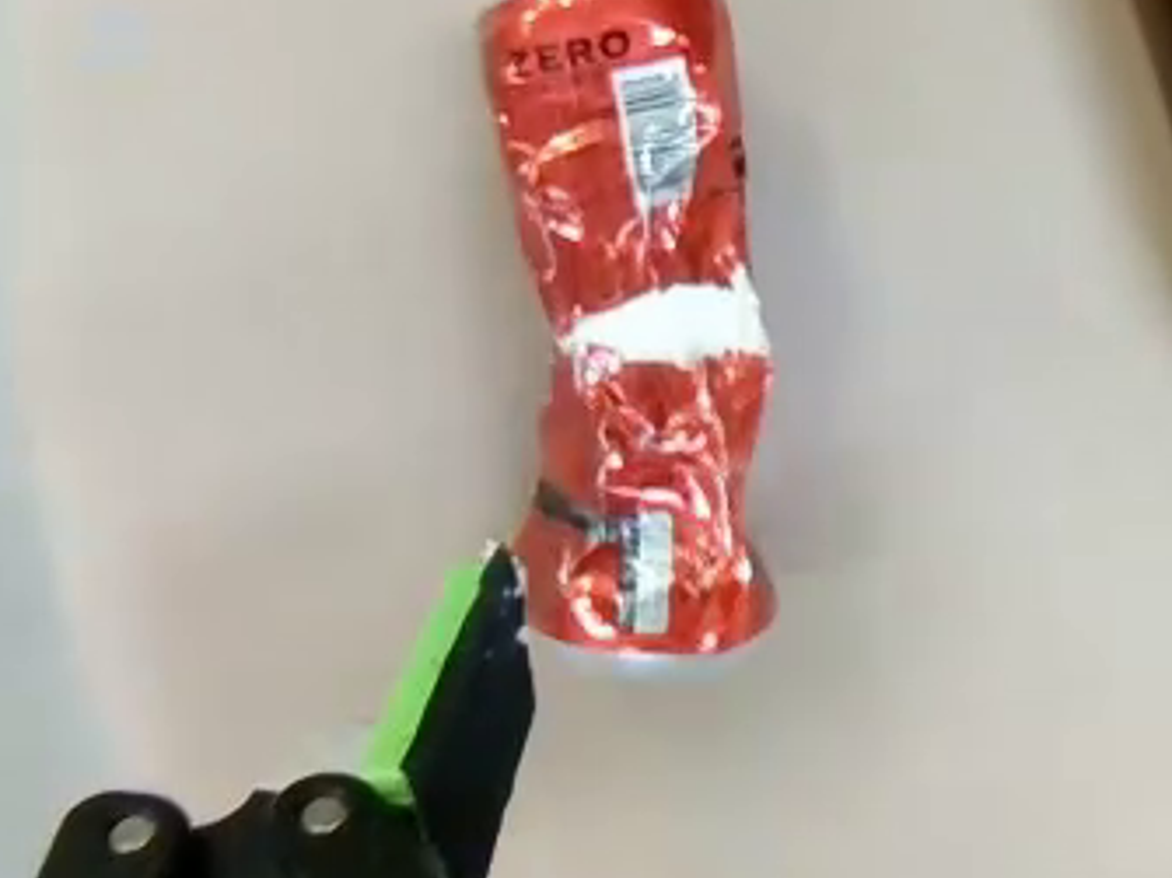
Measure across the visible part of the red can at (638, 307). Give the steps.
Actual size ≈ 4.0 cm
Endpoints: (548, 314), (758, 300)
Size in the image = √((758 - 548)² + (314 - 300)²) = 210 px
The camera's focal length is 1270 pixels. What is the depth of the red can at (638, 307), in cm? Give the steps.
Depth = focal length × actual size / size in the image = 1270 × 4.0 / 210 = 24.2 cm
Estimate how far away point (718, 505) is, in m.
0.233
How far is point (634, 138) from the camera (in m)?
0.234
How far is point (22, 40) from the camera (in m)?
0.270
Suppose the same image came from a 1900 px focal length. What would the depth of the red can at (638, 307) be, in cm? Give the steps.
Depth = focal length × actual size / size in the image = 1900 × 4.0 / 210 = 36.2 cm
